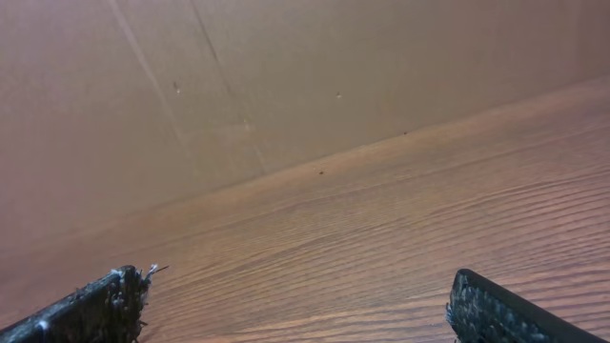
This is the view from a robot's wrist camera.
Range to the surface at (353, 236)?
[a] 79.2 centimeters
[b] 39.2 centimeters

[b]

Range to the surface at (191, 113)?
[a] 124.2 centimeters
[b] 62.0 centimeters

[b]

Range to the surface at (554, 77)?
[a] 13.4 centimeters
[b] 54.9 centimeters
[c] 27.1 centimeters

[b]

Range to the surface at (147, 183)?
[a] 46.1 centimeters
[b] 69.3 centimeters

[b]

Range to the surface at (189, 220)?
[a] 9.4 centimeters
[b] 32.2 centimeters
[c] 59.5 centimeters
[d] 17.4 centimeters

[c]

